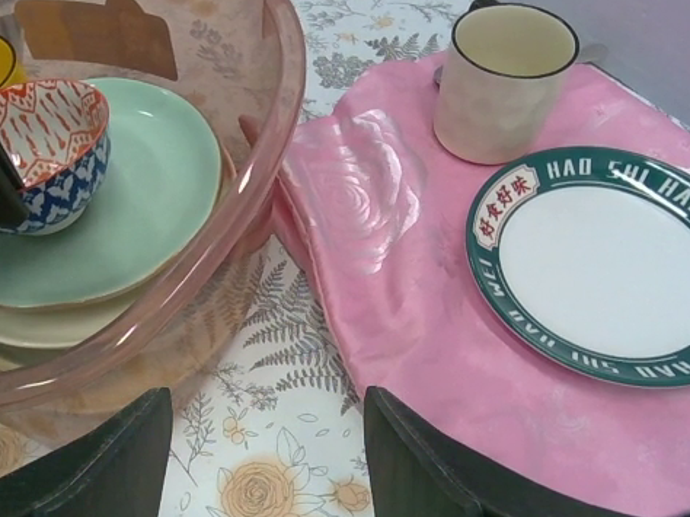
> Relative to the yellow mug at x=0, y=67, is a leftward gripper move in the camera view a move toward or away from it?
toward
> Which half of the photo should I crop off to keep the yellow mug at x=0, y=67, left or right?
right
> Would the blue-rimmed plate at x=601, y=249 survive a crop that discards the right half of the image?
no
